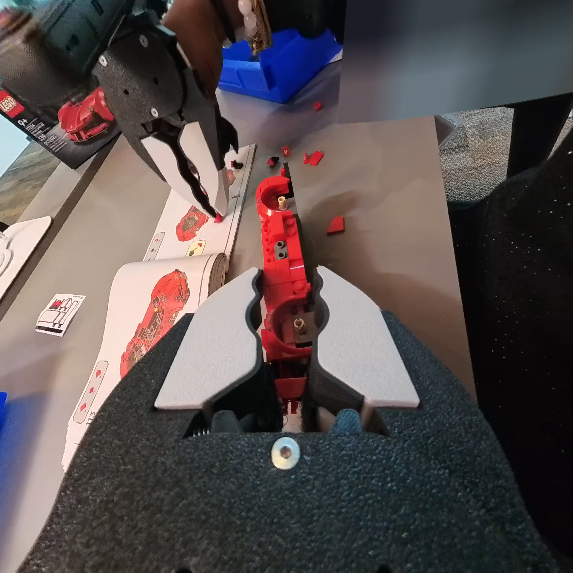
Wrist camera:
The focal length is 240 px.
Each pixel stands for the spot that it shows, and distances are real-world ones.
From the spot at column 297, row 88 to the spot at column 6, row 554 it is 562 millimeters.
Relative to the camera, the spot at column 297, row 88 sits at a depth of 336 millimeters.
In the real scene, the spot at column 563, row 378 and the spot at column 217, row 54 are separated by 340 millimeters, point to point.
From where the picture was taken, the spot at column 563, row 378 is about 126 millimeters away.
The spot at column 6, row 554 is at a depth of 189 millimeters.
